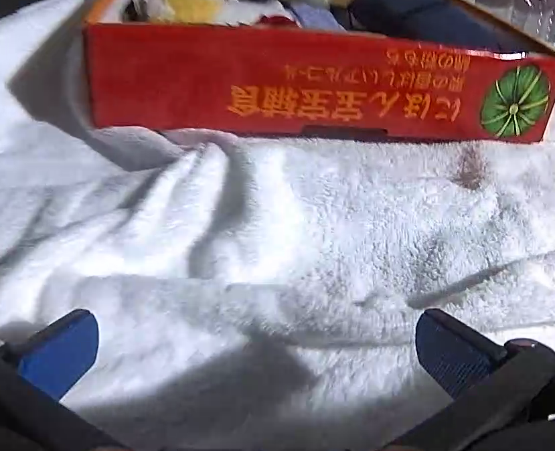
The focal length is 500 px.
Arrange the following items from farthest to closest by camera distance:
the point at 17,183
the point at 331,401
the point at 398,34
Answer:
the point at 398,34 > the point at 17,183 > the point at 331,401

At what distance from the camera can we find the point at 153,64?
0.27 m

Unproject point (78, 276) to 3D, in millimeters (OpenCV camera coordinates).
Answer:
(-78, 21, 186)

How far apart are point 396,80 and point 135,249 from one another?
189 millimetres

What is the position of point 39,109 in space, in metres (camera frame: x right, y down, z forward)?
(-0.169, -0.081, 0.321)

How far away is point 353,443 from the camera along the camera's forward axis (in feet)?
0.50

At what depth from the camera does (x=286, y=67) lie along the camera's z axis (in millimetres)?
280

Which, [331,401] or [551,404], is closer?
[551,404]

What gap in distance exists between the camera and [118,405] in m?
0.15

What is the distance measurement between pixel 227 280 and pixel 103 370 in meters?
0.07

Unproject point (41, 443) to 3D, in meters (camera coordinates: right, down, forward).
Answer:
(-0.035, 0.034, 0.064)

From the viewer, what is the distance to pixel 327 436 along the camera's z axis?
154 millimetres

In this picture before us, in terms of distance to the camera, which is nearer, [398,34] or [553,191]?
[553,191]

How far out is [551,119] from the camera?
37.0cm

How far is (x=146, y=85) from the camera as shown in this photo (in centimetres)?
27.8

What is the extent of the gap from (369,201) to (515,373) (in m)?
0.17

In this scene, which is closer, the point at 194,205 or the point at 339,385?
the point at 339,385

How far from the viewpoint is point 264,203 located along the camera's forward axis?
0.23 m

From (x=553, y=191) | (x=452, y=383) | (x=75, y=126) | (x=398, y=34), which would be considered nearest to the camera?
(x=452, y=383)

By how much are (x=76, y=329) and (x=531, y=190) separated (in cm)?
25.9

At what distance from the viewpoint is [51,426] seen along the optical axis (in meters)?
0.07

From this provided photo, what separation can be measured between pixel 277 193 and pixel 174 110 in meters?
0.10

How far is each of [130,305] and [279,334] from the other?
0.06 metres
